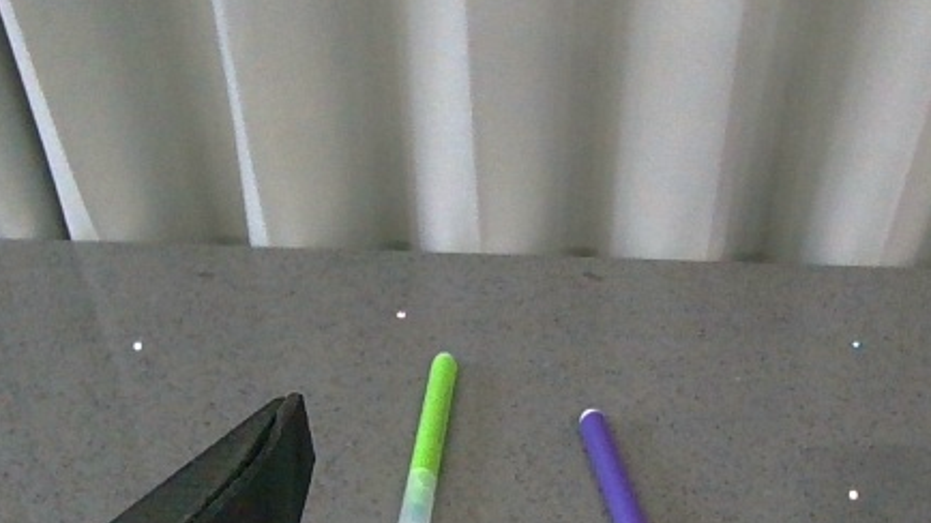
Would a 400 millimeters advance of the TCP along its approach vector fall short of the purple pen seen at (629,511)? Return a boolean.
False
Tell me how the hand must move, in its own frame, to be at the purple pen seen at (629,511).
22 millimeters to the right, 261 millimeters down, 233 millimeters forward
